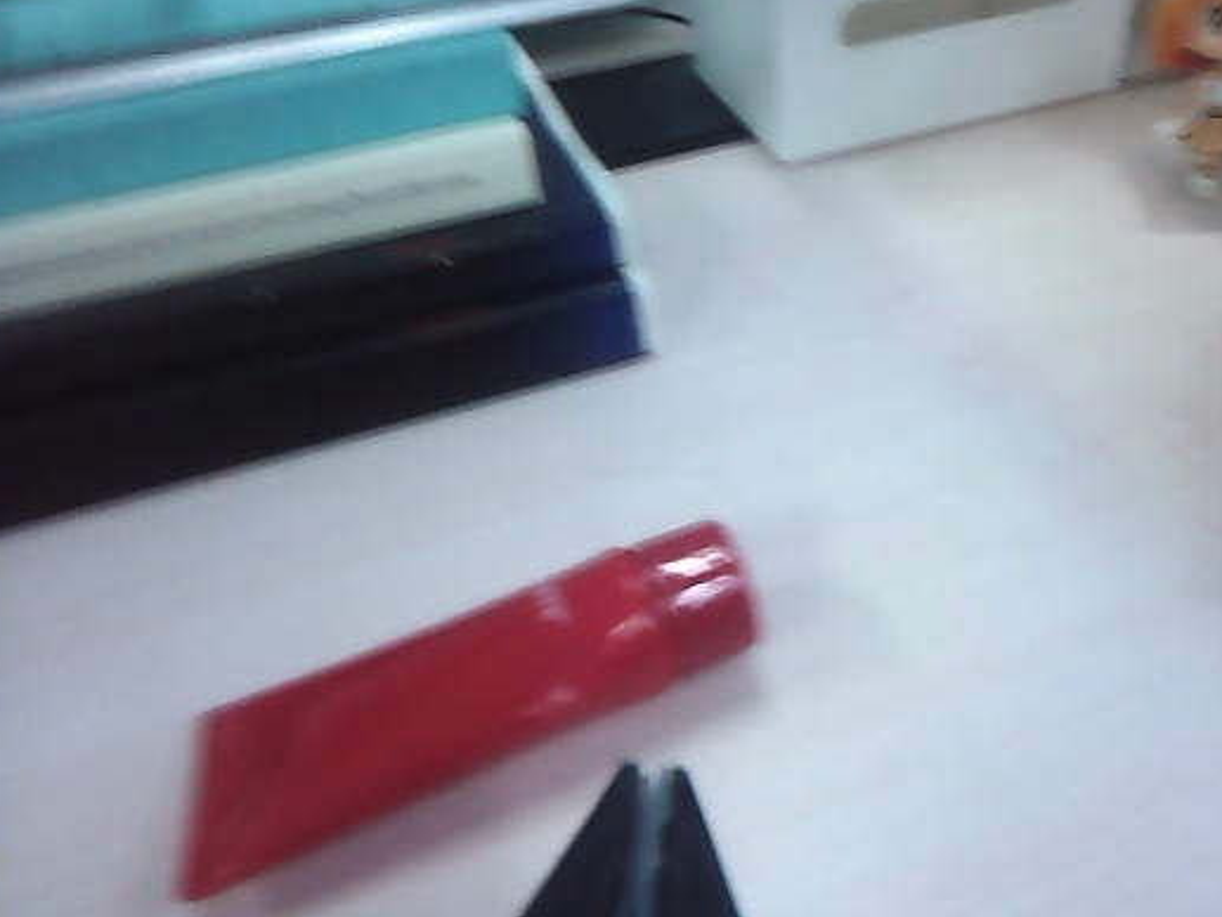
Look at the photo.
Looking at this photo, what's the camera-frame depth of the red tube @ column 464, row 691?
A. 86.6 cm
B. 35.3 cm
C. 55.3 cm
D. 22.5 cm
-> D
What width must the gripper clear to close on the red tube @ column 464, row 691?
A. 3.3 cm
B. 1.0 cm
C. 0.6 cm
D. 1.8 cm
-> A
